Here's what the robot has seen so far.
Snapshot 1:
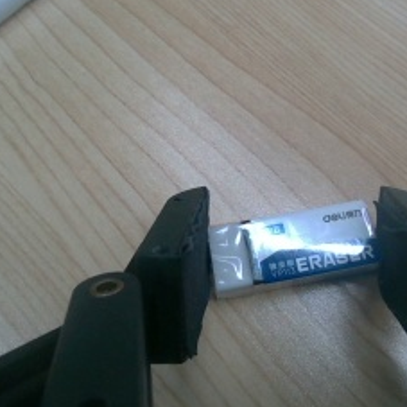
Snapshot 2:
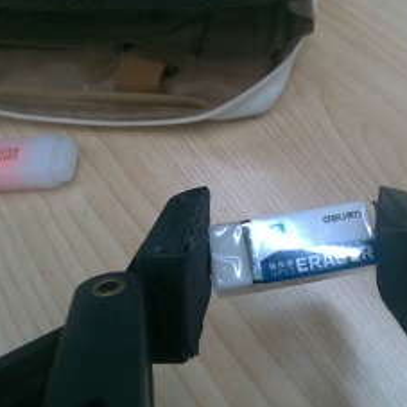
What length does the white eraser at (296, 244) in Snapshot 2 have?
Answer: The real-world length of the white eraser at (296, 244) in Snapshot 2 comes to approximately 3.6 cm.
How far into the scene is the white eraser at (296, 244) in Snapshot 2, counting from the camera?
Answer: The photo places the white eraser at (296, 244) in Snapshot 2 at a depth of 8.5 cm.
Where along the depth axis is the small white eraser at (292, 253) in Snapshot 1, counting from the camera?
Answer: The depth at the small white eraser at (292, 253) in Snapshot 1 is 8.5 cm.
